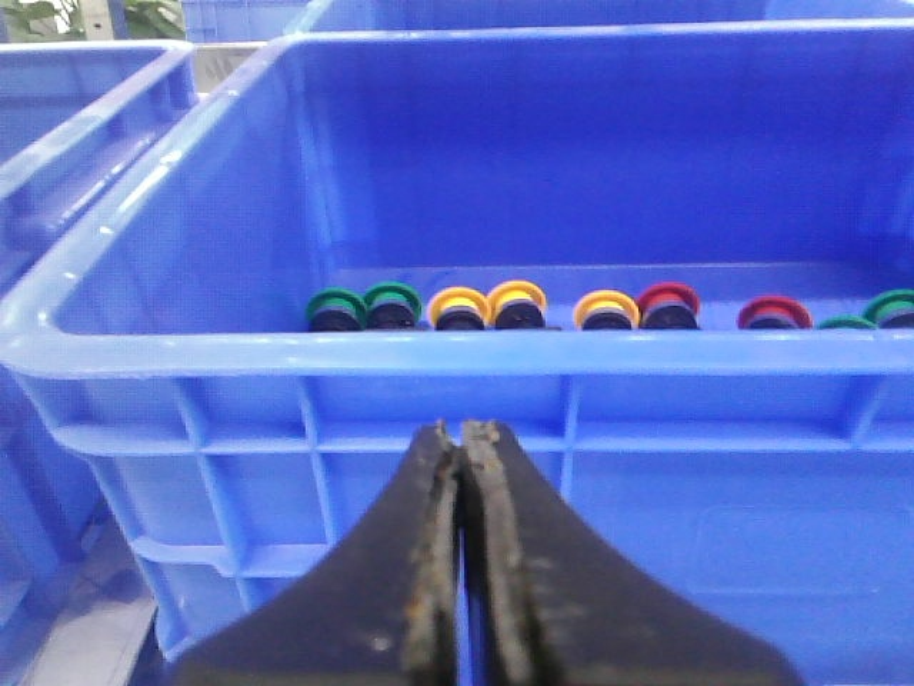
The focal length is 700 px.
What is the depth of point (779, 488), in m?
0.191
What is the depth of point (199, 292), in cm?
27.5
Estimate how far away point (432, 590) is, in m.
0.067
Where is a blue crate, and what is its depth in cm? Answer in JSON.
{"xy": [430, 350], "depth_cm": 16.6}
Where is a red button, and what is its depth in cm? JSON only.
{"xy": [669, 302], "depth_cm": 40.9}
